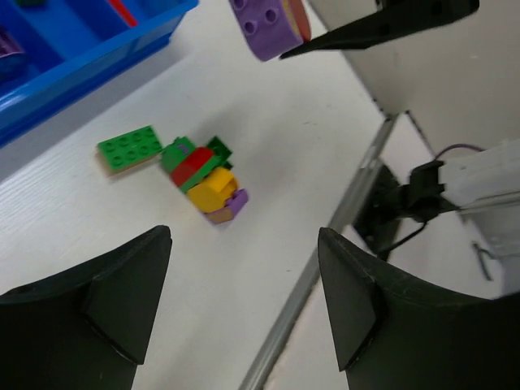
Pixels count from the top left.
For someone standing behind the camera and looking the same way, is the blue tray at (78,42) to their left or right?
left
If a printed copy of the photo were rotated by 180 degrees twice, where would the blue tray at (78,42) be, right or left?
left
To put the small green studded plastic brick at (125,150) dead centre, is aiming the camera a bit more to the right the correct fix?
no
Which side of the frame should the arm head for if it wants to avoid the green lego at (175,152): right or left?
right
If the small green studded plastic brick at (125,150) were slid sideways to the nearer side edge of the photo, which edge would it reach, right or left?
left
